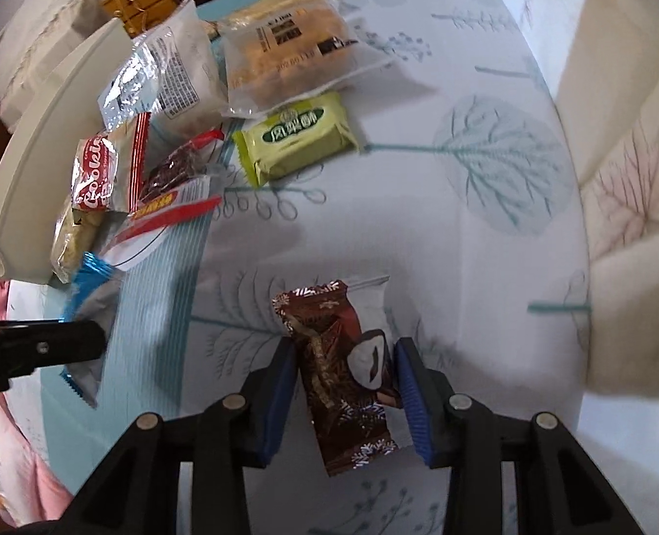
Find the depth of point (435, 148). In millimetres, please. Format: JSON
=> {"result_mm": 155}
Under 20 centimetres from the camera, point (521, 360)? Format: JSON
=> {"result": true}
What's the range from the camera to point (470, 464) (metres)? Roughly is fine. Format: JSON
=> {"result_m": 0.05}
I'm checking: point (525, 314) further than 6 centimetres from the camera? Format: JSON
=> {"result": true}
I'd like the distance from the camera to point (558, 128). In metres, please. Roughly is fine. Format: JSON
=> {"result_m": 0.14}
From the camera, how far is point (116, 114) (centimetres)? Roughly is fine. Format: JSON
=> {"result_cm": 18}
